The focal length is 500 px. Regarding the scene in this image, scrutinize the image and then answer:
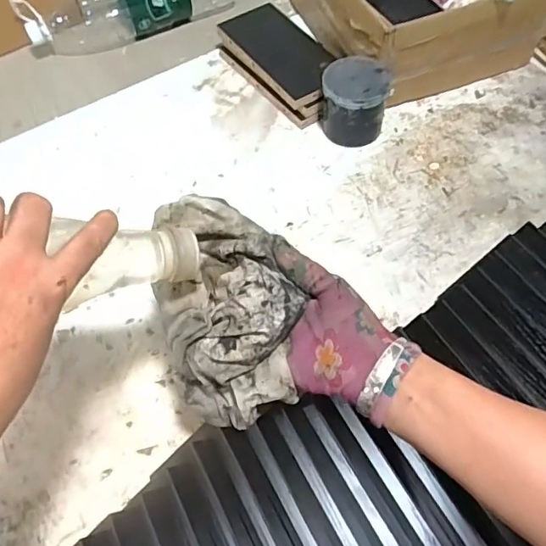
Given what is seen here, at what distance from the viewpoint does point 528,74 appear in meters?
0.74

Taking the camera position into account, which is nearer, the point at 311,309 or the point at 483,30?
the point at 311,309

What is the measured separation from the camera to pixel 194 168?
2.195 feet

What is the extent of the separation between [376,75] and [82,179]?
0.40 m

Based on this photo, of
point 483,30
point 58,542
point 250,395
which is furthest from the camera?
point 483,30

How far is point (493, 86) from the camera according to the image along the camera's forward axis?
0.73 meters

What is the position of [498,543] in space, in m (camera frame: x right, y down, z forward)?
(0.158, 0.190, 0.355)

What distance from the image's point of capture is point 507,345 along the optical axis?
43.4 centimetres

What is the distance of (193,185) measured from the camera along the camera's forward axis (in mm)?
654

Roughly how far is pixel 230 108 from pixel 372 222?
0.28m

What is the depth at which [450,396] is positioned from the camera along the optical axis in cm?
33.1

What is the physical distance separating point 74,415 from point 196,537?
0.638ft

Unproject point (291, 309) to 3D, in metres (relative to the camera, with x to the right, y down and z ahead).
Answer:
(0.014, 0.027, 0.376)

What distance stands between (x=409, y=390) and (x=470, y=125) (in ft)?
1.56

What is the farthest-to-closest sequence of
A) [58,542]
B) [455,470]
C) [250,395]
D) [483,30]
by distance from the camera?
[483,30] > [58,542] > [250,395] > [455,470]

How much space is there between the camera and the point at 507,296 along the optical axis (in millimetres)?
464

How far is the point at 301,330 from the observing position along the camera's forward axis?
390 mm

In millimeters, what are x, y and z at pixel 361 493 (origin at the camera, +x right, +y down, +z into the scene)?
(66, 164, 376)

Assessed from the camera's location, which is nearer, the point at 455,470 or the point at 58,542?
the point at 455,470

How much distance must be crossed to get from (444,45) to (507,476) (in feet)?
1.81

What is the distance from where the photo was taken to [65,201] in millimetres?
650

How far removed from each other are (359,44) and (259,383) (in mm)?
504

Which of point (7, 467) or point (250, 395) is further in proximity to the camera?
point (7, 467)
